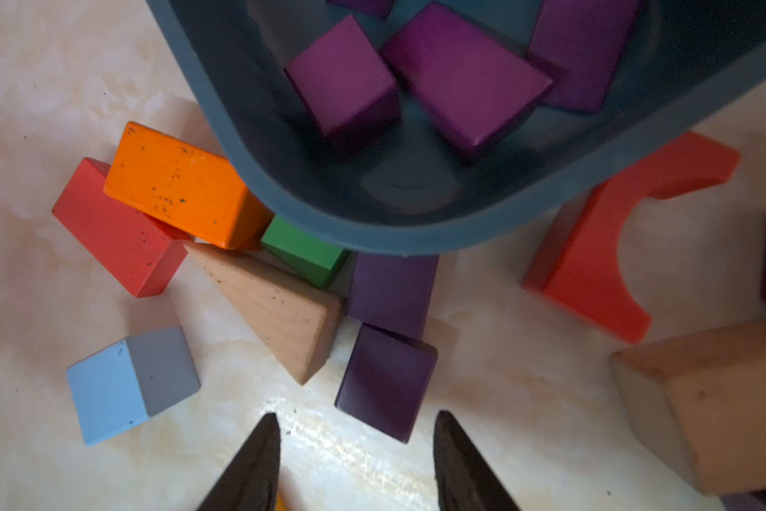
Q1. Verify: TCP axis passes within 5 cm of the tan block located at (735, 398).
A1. No

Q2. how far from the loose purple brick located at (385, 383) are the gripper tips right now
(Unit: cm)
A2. 3.0 cm

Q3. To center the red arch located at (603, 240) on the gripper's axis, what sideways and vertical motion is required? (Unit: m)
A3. Right by 0.072 m / up by 0.043 m

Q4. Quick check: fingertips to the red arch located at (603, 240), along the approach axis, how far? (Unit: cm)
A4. 2.7 cm

